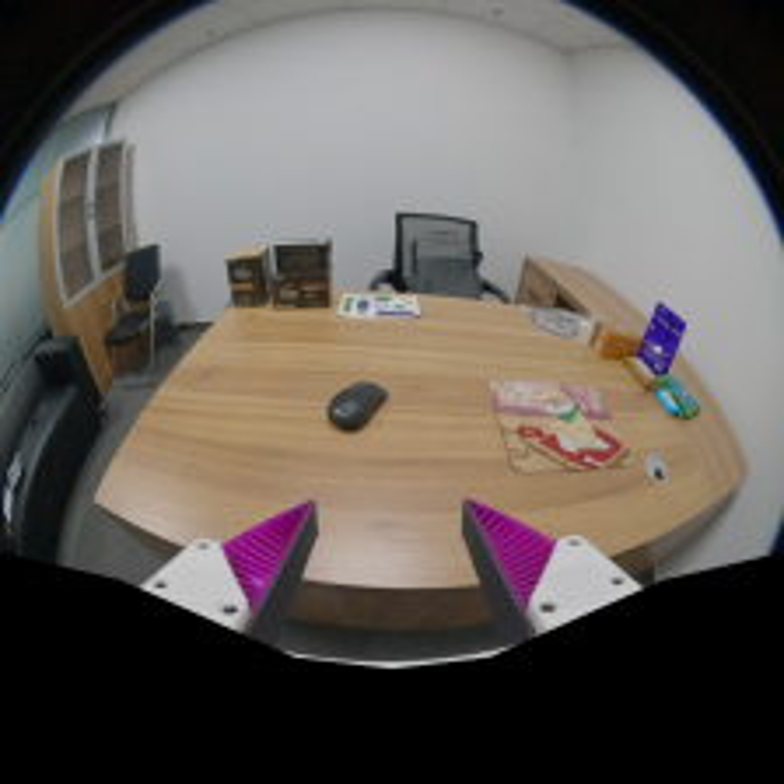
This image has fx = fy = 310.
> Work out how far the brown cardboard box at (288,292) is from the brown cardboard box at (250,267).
About 0.125 m, straight-line.
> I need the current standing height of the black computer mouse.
It's 0.029 m tall.
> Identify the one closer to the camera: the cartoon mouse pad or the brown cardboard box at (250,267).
I'd say the cartoon mouse pad.
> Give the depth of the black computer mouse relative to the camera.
Estimated at 0.434 m.
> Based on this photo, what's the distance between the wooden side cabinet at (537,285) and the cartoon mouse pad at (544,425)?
It comes to 1.136 m.
